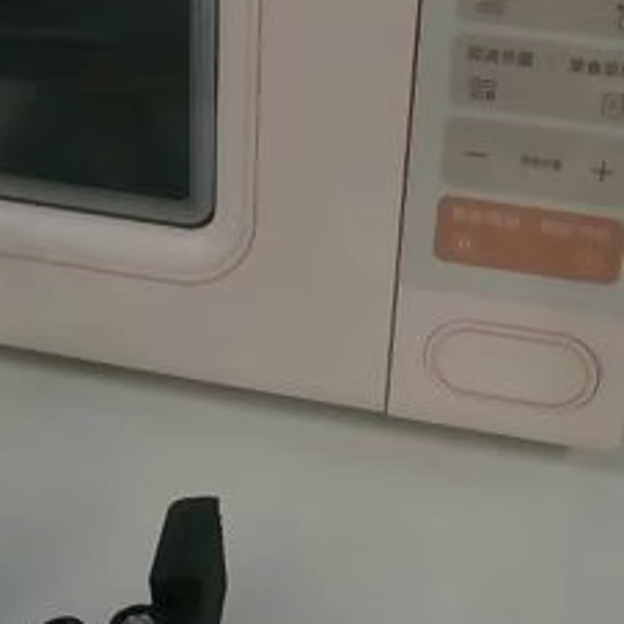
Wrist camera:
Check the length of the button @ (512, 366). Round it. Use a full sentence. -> Measured along its longest side, the button @ (512, 366) is about 6cm.
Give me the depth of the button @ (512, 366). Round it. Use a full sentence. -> Measured from the camera, the button @ (512, 366) is 36cm away.
